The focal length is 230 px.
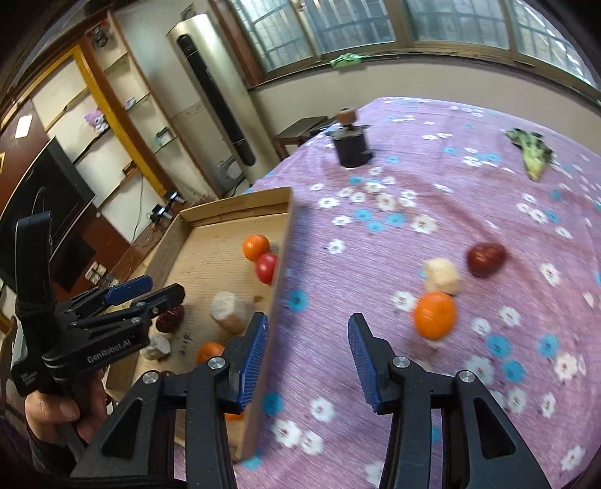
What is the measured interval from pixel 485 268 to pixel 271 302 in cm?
19.0

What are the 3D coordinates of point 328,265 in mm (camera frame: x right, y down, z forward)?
(23, 6, 242)

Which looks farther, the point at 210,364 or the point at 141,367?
the point at 141,367

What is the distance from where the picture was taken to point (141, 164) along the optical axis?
55.86 inches

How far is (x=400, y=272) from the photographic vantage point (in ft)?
0.68

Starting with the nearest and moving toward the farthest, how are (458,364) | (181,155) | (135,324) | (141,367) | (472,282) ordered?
1. (135,324)
2. (458,364)
3. (472,282)
4. (141,367)
5. (181,155)

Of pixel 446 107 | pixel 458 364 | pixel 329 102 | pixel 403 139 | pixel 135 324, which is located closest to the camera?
pixel 135 324

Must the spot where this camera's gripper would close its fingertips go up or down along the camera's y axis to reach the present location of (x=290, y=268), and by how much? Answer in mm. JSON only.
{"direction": "up", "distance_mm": 26}

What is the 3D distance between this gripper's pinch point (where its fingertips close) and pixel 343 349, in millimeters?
70

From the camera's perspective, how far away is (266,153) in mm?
1866

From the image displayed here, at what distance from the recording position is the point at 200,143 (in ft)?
5.77

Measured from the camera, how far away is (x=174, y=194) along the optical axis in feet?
5.33

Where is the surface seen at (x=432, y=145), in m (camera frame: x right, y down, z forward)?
(0.217, -0.196, 0.321)

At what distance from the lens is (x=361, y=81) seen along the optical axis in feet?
3.47

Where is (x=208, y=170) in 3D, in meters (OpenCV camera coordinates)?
(-0.920, -0.834, 1.917)

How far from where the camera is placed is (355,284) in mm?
216

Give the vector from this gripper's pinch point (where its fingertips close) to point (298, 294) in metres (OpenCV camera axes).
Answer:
(-0.009, -0.001, 0.102)

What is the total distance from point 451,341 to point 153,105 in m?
2.22

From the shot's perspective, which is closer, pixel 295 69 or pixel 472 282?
pixel 472 282

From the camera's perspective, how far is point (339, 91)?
3.973ft

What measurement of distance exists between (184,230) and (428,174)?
1.269ft

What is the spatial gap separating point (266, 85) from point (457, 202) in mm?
1948

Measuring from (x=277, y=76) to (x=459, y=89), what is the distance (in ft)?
4.66

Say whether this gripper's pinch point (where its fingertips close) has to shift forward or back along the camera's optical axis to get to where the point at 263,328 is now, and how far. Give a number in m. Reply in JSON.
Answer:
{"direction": "back", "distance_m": 0.021}

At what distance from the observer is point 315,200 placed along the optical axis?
1.038 ft

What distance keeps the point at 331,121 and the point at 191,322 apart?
146.9 centimetres

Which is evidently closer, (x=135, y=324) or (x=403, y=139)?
(x=135, y=324)
